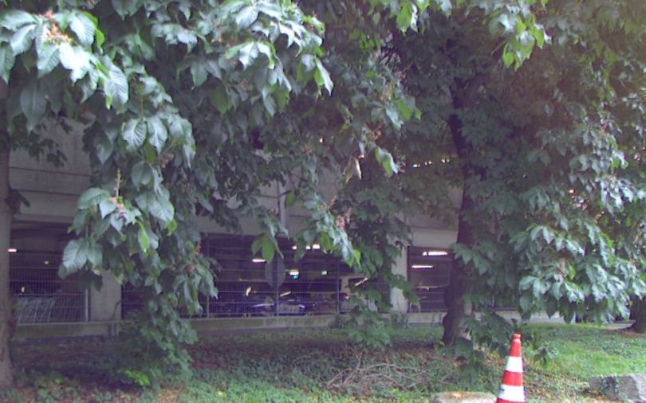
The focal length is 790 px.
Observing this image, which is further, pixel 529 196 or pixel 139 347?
pixel 529 196

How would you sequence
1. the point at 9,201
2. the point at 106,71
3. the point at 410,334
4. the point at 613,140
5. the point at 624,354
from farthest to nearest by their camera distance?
the point at 410,334, the point at 624,354, the point at 613,140, the point at 9,201, the point at 106,71

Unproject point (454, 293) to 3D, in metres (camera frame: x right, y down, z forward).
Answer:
(1.99, 1.39, 12.59)

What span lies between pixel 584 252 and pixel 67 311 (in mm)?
7736

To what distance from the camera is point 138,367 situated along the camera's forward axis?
7.61 metres

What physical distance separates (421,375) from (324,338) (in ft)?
11.9

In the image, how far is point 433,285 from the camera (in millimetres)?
19918

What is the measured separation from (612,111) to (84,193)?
7452 millimetres

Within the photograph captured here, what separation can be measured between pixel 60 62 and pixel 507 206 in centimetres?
675

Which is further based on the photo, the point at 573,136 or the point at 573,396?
the point at 573,396

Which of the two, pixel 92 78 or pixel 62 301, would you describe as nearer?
pixel 92 78

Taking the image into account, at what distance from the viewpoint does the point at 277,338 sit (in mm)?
13170

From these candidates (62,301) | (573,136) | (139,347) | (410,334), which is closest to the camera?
(139,347)

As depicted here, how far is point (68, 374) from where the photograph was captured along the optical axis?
7.67 metres

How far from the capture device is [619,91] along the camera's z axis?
10.4m

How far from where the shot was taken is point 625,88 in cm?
1033

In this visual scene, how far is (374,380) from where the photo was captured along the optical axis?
9456 millimetres

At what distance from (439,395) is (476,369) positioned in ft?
6.39

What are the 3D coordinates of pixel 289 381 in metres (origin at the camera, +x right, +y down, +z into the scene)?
(-0.40, 2.06, 9.34)

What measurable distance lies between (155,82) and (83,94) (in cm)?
49

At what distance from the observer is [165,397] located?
7308 mm

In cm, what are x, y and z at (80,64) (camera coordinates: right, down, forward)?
(-97, -52, 311)

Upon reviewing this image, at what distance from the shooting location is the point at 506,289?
10.0 metres
